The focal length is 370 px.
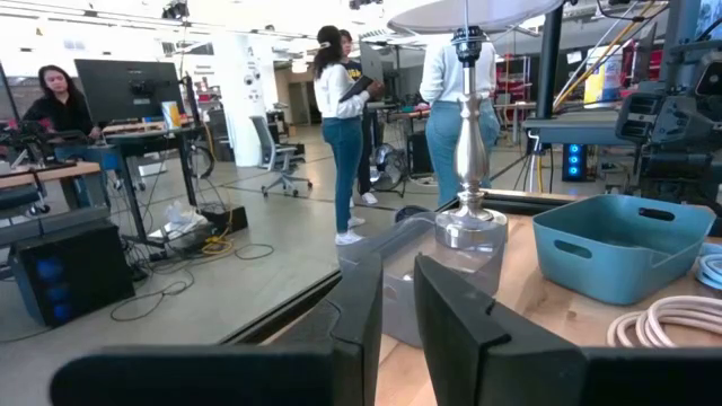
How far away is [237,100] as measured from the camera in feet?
15.159

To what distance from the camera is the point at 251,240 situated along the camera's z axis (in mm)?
2900

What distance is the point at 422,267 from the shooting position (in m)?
0.095

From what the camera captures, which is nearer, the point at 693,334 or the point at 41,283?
the point at 693,334

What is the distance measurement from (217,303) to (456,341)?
7.323 feet

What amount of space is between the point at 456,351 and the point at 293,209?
348.5 centimetres

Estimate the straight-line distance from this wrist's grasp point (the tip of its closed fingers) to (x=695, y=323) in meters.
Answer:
0.366

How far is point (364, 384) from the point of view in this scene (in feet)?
0.215

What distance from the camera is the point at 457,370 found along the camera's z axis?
0.227 feet

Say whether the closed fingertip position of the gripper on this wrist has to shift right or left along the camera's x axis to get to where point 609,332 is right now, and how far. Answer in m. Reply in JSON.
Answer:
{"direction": "right", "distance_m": 0.214}

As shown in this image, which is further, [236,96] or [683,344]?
[236,96]

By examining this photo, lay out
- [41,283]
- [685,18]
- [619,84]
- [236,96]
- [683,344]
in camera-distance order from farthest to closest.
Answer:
[236,96] > [41,283] > [619,84] > [685,18] > [683,344]

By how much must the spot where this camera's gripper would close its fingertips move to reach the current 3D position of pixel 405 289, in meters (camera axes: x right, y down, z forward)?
(0.034, 0.070, 0.281)

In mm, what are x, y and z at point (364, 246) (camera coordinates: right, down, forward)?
(1, 50, 455)

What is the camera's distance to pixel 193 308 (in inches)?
81.40

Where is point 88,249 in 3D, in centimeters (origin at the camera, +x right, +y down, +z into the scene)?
(-167.5, 26.7, 219.7)

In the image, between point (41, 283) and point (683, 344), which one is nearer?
point (683, 344)

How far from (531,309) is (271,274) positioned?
2.092m

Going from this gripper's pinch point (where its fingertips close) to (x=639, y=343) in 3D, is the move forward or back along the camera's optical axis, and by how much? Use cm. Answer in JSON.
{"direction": "forward", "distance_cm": 20.6}

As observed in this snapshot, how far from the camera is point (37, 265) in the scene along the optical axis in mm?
2033

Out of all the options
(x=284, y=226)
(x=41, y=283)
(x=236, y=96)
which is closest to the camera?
(x=41, y=283)

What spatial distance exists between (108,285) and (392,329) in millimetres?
2538

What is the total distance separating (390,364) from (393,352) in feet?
0.053

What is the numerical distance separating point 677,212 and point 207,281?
2.420 m

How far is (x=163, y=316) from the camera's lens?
2.039 metres

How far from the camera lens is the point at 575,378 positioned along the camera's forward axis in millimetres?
36

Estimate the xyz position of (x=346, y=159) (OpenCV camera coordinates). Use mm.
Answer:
(-115, -303, 2406)
